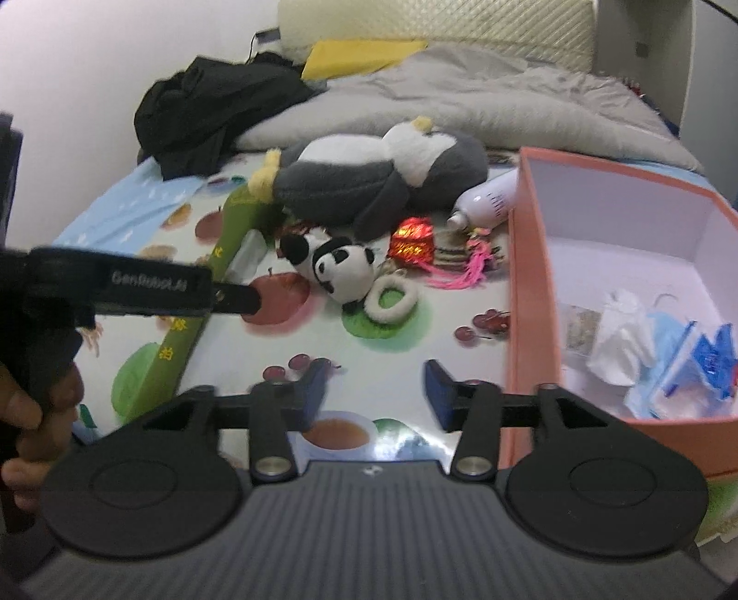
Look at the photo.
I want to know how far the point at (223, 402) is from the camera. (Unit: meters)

Close to 0.080 meters.

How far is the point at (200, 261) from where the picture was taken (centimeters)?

Roughly 43.9 centimeters from the viewpoint.

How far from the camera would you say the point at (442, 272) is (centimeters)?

Roughly 38.0 centimeters from the viewpoint.

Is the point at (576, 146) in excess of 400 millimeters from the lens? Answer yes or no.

Yes.

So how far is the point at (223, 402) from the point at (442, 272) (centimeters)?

That's roughly 32.5 centimeters.

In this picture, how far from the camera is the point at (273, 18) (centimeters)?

Roughly 157.2 centimeters from the viewpoint.

